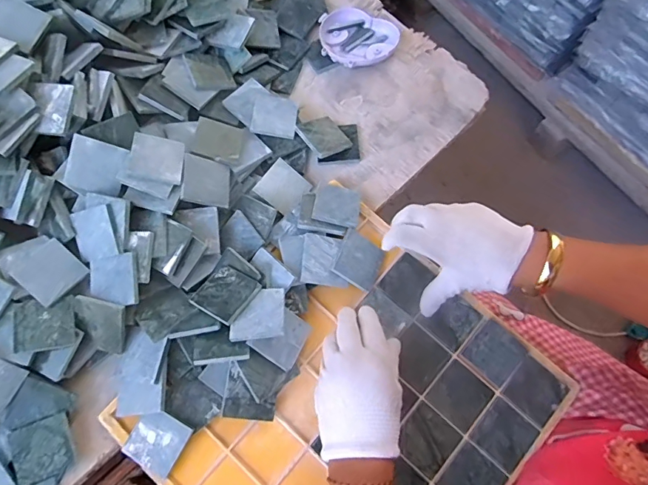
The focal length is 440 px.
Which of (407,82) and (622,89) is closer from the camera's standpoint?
(407,82)

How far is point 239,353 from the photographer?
396mm

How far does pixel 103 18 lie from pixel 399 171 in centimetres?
35.5

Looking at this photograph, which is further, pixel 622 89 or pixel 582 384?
pixel 622 89

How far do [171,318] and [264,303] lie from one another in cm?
8.7

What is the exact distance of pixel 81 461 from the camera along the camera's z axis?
1.339ft

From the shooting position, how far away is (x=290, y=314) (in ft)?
1.397

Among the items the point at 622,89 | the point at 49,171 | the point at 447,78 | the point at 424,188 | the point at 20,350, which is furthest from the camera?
the point at 424,188

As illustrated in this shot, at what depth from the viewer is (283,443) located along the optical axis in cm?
41.4

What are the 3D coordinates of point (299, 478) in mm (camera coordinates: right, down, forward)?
(-23, 218, 407)

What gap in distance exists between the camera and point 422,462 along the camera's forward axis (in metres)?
0.405

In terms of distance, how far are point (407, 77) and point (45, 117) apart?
39.0cm

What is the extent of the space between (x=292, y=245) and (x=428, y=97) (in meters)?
0.249

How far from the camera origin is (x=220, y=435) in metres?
0.416

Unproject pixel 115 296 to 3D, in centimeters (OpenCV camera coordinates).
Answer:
(-19.6, 5.1, 41.5)

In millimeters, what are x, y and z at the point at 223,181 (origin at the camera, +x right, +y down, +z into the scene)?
(-105, -64, 463)

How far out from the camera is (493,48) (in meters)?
1.026

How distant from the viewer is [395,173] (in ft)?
1.611

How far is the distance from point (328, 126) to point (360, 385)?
11.27 inches

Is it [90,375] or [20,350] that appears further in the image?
[90,375]

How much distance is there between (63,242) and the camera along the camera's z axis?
429mm

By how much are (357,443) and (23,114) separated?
0.409 m

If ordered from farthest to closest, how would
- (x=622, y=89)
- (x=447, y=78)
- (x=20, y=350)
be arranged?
(x=622, y=89) → (x=447, y=78) → (x=20, y=350)
